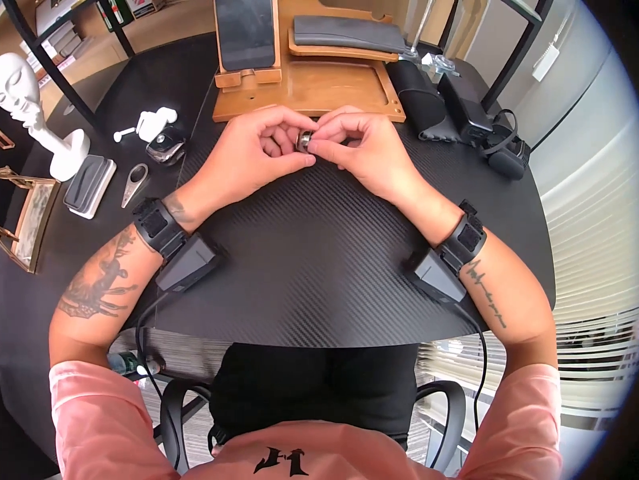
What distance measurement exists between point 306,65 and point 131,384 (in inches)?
20.03

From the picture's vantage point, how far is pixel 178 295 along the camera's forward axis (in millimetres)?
245

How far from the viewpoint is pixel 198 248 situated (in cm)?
20.6

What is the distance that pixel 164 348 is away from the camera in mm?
878

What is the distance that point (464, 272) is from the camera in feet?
0.748

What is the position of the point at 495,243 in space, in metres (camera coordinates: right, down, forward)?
(0.183, 0.004, 0.206)

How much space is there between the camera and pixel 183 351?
894mm

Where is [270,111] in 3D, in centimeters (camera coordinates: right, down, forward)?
(-4.4, -12.4, 21.1)

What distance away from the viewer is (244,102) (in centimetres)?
29.7

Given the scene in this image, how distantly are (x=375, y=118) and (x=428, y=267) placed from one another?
0.492ft

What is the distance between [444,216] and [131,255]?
30.7cm

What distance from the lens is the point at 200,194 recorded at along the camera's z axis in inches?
8.22

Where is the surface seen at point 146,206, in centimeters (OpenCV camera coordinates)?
(-16.7, -3.3, 19.4)

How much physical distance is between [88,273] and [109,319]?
5.3 centimetres

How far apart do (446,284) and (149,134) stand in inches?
16.89

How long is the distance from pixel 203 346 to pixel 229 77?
40.98 inches

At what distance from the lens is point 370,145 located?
0.723 ft

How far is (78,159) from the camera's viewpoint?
0.777 feet
